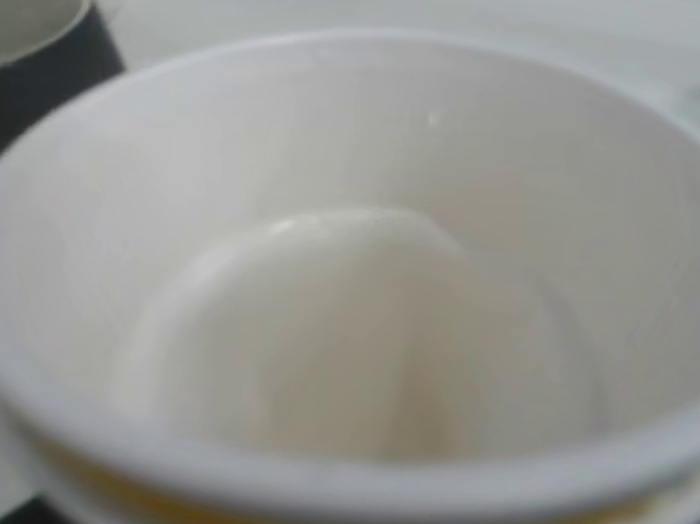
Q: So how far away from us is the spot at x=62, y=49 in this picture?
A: 7.6 in
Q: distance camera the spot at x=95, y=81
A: 8.0 in
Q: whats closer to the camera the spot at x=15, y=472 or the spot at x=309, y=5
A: The spot at x=15, y=472
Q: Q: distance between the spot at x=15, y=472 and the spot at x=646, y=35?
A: 12.3 in
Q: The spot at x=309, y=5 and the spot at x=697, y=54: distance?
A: 7.4 in
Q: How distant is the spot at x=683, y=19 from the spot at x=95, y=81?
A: 11.1 in
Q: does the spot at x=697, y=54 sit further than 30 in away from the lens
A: No
